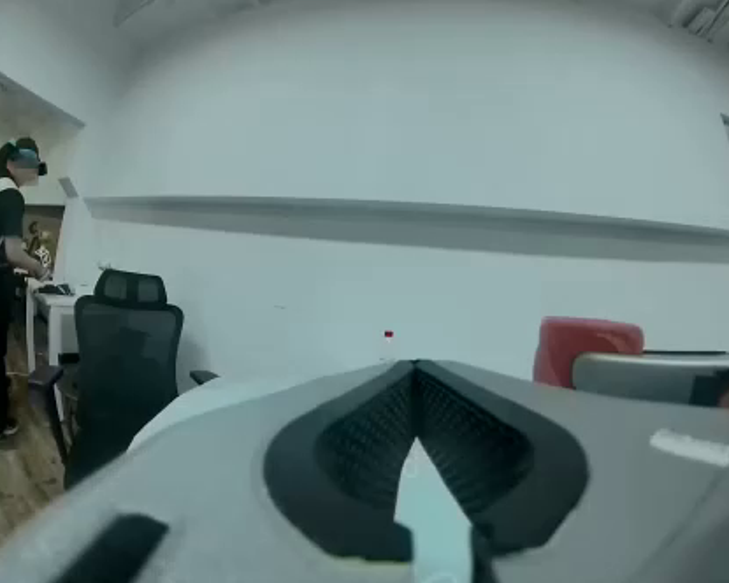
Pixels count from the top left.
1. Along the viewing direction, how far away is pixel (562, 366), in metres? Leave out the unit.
0.131
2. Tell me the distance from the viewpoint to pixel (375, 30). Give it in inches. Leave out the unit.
39.6
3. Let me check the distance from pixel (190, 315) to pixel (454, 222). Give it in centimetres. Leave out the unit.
154.3
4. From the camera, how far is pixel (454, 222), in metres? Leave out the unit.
1.100
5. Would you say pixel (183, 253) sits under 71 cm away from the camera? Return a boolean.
False
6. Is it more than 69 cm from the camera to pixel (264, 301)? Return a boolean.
True
